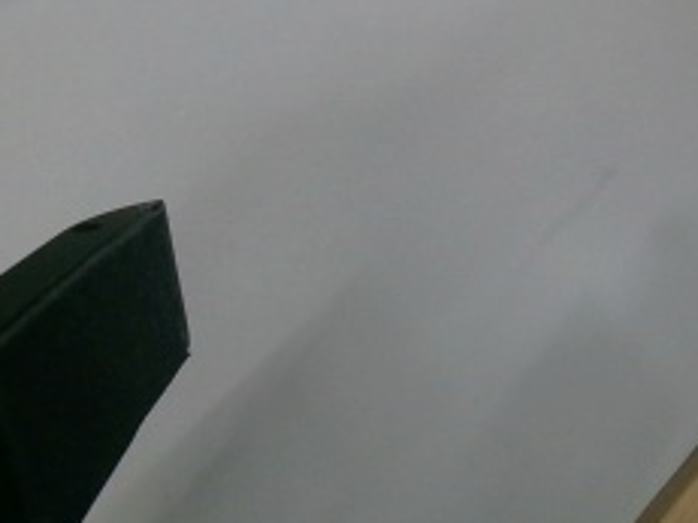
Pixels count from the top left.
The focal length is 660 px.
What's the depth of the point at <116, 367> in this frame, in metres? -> It's about 0.085m away.
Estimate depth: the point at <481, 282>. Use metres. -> 0.124m, roughly.
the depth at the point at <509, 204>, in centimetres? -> Maybe 13.0cm.
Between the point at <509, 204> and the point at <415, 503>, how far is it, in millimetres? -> About 60mm apart.
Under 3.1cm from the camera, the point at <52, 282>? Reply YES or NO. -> NO
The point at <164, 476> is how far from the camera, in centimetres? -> Close to 11.8cm.
